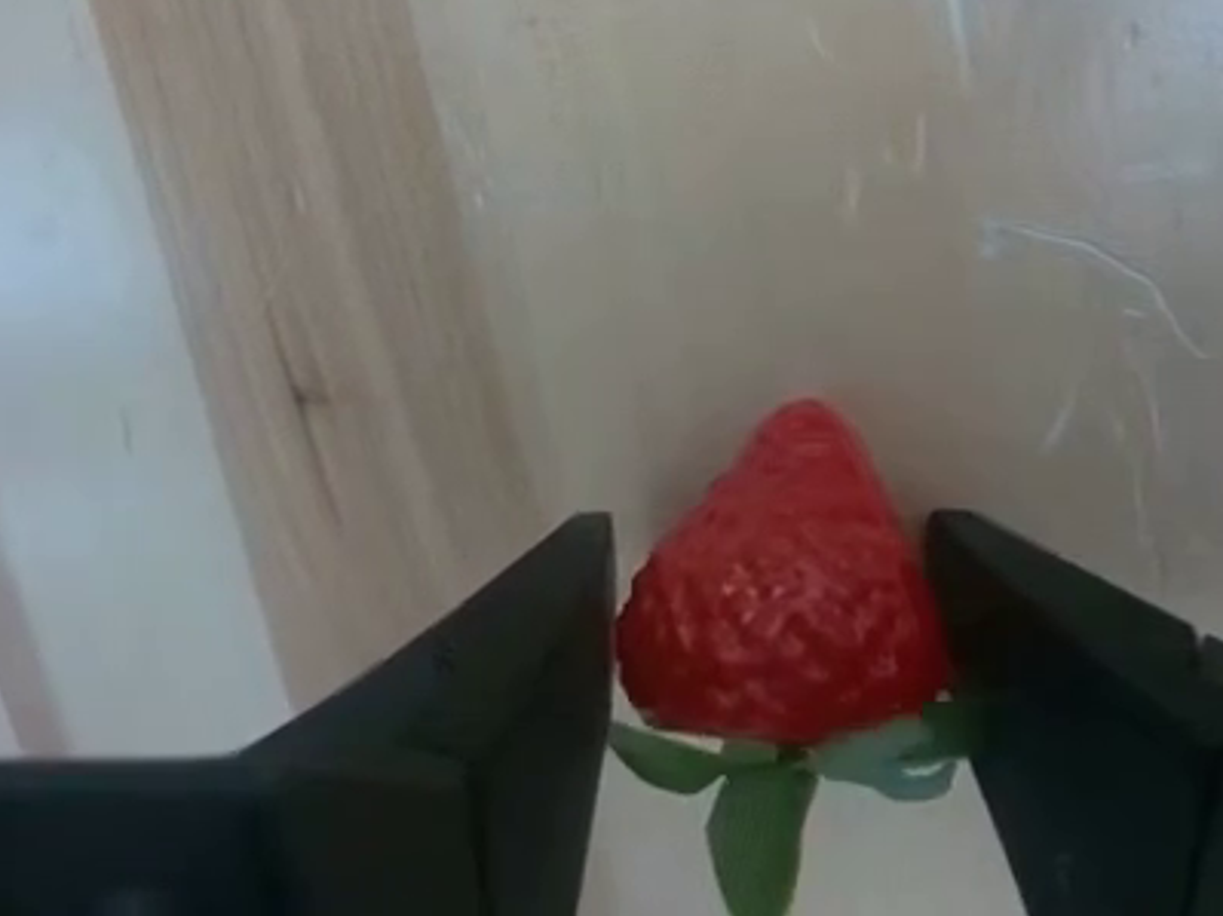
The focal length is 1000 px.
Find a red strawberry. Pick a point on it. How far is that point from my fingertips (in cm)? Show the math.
Where the fingertips would meet: at (776, 546), depth ~ 10.9 cm
Red strawberry: at (777, 626), depth ~ 8.7 cm
Forward = object depth - fingertip depth = 8.7 - 10.9 = -2.2 cm
Right of the fingertips ~ -0.2 cm
Down from the fingertips ~ 0.3 cm
Straight-line distance = sqrt(forward**2 + right**2 + down**2) = sqrt((-2.2)**2 + (-0.2)**2 + 0.3**2) = 2.2 cm
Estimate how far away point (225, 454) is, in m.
0.121
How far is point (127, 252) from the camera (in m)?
0.117
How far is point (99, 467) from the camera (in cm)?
12.5
